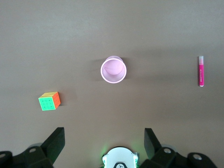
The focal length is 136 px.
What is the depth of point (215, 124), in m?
0.65
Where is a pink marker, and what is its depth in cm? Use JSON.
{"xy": [201, 71], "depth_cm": 56.1}
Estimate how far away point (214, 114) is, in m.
0.64
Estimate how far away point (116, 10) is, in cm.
50.0
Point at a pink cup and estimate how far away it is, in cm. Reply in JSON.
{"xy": [113, 70], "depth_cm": 56.9}
